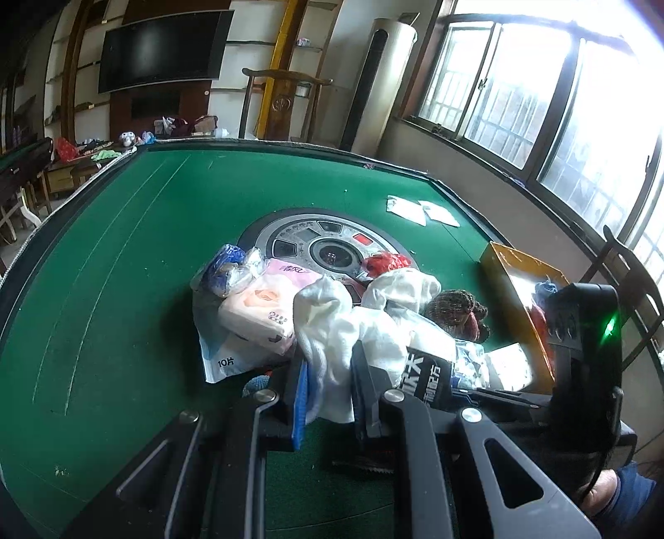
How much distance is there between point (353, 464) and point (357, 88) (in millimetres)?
2226

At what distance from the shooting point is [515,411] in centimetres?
12.5

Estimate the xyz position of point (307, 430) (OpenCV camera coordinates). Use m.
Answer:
(-0.015, 0.103, 0.155)

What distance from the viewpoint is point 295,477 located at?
0.127 meters

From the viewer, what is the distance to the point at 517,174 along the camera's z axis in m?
1.018

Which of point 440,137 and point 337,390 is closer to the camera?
point 337,390

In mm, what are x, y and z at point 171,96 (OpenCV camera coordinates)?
(-1370, -1606, 1472)

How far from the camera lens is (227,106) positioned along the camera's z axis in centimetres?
176.5

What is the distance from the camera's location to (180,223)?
28.2cm

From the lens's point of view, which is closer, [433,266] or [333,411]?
[333,411]

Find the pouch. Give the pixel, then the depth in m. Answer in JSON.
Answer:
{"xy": [428, 373], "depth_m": 0.144}

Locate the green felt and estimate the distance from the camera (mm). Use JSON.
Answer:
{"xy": [125, 270], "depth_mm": 206}

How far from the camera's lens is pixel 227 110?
70.56 inches

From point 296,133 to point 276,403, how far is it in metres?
2.381

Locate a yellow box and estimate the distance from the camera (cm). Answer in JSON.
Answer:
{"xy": [511, 282], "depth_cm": 29.6}

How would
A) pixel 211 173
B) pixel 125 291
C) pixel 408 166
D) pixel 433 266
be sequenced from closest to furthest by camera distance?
pixel 125 291, pixel 433 266, pixel 211 173, pixel 408 166

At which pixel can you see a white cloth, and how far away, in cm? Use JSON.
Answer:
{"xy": [332, 328], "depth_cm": 11.5}

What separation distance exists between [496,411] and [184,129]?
2.444 m

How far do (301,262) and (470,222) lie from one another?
47.8cm

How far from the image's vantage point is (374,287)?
209 mm

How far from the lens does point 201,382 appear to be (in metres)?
0.159
